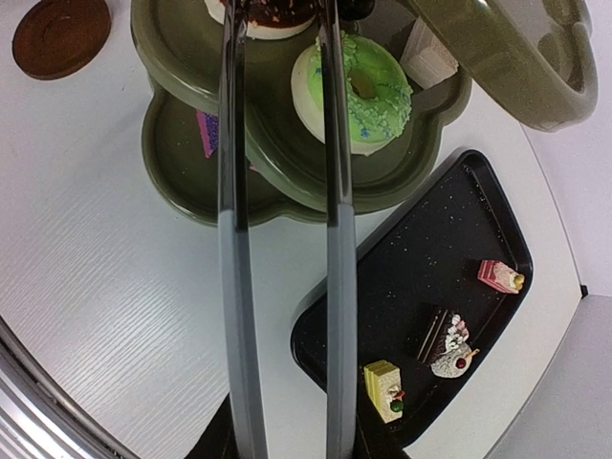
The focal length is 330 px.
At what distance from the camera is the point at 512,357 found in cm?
43.3

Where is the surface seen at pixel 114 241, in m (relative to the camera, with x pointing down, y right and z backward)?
(0.010, -0.163, -0.259)

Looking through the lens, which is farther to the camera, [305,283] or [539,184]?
[539,184]

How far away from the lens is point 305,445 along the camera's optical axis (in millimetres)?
314

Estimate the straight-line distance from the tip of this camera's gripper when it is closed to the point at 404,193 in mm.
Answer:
132

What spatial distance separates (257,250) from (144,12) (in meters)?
0.219

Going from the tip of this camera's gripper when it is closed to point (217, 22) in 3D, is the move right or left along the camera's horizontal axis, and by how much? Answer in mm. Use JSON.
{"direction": "left", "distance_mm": 45}

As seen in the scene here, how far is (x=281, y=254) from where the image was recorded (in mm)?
310

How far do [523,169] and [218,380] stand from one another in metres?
0.528

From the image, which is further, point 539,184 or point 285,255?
point 539,184

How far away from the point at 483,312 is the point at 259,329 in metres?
0.314

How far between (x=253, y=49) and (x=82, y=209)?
205 millimetres

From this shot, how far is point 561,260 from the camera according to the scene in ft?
1.609

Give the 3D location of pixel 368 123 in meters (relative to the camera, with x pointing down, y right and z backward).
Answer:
(-0.051, 0.034, -0.152)

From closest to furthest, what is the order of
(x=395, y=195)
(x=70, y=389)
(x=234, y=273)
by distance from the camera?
(x=234, y=273) < (x=395, y=195) < (x=70, y=389)

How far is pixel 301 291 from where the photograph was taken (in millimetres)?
315

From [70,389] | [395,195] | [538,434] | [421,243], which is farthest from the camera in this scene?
[538,434]

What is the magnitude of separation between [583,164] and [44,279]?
29.41 inches

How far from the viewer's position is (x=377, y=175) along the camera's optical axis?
184 mm

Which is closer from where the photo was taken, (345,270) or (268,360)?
(345,270)

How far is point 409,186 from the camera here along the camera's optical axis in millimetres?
185

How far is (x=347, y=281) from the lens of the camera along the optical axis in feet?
0.229

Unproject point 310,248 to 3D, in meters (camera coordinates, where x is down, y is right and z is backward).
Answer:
(0.018, 0.011, -0.319)

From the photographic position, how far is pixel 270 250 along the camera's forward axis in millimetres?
306

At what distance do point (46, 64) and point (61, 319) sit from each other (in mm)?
245

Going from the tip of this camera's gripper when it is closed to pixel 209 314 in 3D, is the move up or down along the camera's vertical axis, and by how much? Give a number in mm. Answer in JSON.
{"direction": "down", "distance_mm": 25}

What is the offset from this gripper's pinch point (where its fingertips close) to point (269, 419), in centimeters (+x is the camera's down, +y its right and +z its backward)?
(14.4, -3.1, -20.8)
